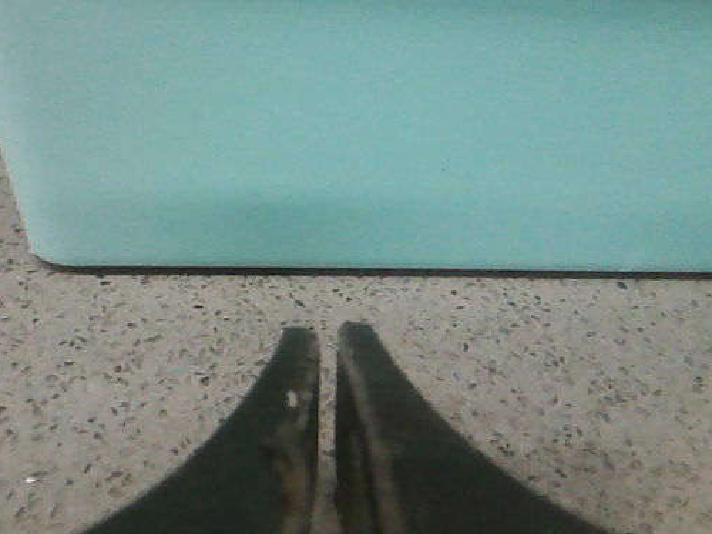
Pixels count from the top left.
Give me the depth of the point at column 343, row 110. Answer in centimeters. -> about 16.2 centimeters
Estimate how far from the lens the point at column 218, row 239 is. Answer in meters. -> about 0.185 meters
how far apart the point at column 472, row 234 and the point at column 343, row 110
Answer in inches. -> about 2.3 inches
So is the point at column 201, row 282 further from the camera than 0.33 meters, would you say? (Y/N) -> N
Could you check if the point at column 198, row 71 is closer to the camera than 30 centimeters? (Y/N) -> Y
